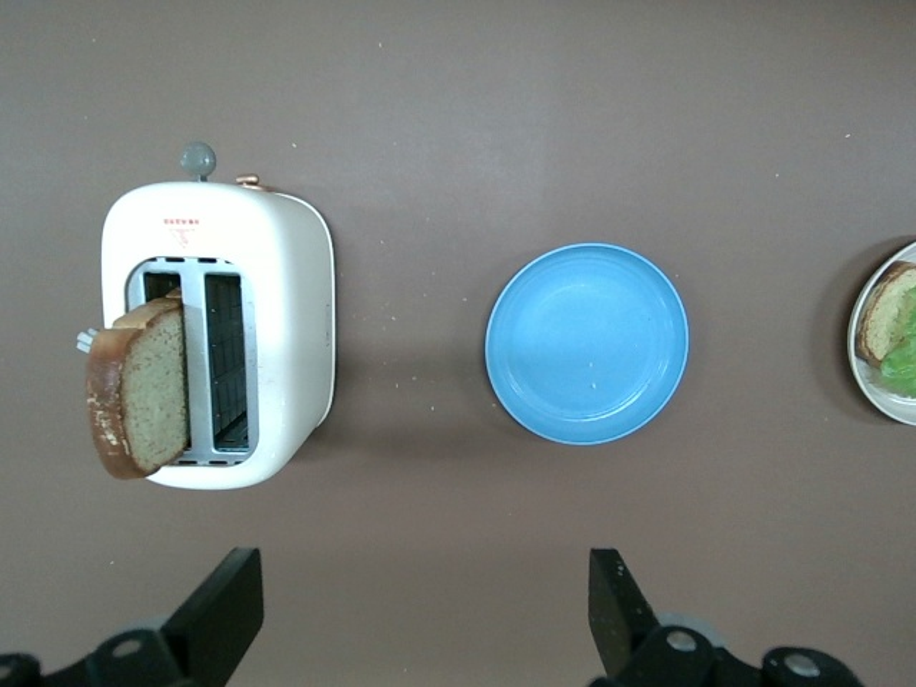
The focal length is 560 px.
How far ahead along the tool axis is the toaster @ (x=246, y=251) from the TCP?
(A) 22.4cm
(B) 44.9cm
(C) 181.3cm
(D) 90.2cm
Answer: (A) 22.4cm
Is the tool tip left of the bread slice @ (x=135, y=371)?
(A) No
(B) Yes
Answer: (A) No
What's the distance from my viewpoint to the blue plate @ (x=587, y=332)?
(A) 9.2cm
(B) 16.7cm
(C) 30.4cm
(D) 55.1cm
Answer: (D) 55.1cm
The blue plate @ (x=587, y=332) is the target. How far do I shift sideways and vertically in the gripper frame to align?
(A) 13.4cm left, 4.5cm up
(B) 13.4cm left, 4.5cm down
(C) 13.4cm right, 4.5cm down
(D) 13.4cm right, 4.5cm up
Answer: (D) 13.4cm right, 4.5cm up
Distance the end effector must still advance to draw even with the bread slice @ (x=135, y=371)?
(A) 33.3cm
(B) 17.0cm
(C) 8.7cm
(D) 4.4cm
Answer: (B) 17.0cm
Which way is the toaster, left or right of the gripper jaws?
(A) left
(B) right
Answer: (A) left
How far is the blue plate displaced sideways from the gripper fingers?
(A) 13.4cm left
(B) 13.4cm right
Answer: (B) 13.4cm right
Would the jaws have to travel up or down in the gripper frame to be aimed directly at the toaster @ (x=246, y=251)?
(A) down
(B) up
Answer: (B) up
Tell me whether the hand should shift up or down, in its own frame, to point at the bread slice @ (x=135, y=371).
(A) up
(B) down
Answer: (A) up
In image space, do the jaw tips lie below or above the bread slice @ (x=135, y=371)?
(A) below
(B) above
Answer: (A) below
